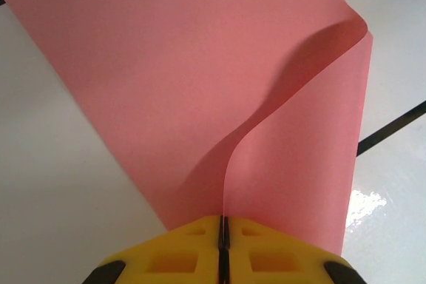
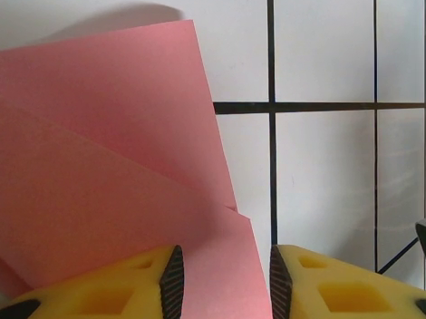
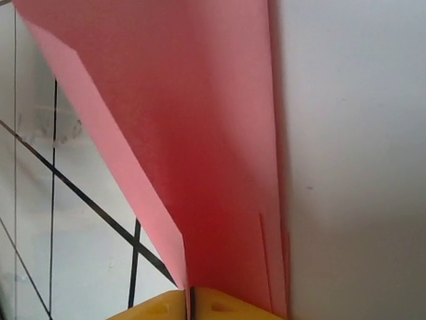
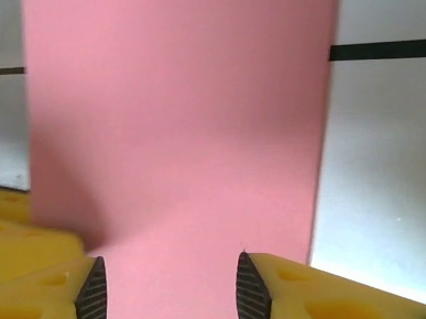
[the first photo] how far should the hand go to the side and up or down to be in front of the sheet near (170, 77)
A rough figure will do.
2 cm to the left; 4 cm up.

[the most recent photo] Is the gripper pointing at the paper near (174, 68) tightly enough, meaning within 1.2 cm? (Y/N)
N.

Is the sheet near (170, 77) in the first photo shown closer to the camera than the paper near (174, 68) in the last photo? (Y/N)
Y.

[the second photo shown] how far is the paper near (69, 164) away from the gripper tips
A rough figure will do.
5 cm.

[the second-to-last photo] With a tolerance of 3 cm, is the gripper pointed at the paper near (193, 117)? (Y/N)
N.

